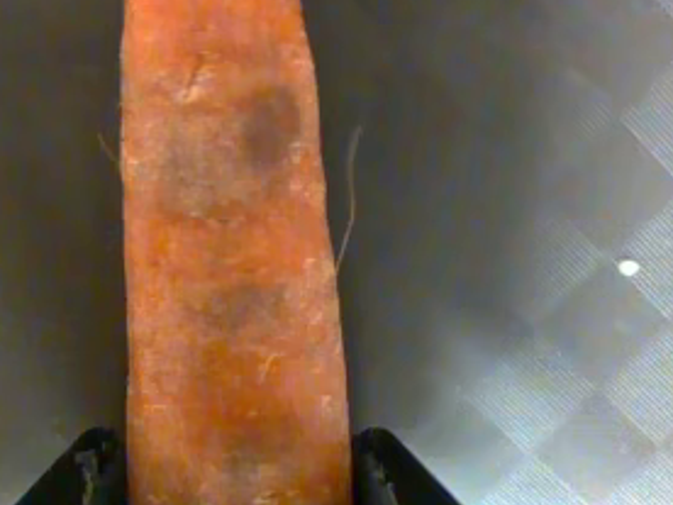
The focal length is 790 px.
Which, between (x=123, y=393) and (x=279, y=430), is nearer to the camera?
(x=279, y=430)

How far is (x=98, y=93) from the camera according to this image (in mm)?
89

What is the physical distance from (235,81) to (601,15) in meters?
0.048

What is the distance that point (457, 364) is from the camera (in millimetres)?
106

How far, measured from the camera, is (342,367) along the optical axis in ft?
0.276

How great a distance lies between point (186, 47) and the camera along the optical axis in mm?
74

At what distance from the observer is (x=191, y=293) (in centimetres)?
7.6

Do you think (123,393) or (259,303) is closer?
(259,303)

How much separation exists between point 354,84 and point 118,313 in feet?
0.131

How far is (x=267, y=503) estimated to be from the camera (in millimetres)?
78

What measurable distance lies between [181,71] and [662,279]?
0.225 feet

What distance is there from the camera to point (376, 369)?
10.4 cm

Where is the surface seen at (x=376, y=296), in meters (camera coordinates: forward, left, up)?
(0.102, -0.005, -0.005)

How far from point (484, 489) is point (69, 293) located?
0.061 m

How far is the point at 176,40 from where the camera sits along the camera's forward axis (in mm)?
74

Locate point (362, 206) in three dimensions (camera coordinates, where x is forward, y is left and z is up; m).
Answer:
(0.098, -0.003, 0.006)

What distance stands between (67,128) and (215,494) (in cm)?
4.4

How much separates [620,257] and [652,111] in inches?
0.73

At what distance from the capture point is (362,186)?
0.097 meters

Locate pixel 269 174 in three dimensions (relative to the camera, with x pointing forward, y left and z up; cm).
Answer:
(7.7, 0.7, 0.8)

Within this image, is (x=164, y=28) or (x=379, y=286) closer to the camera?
(x=164, y=28)
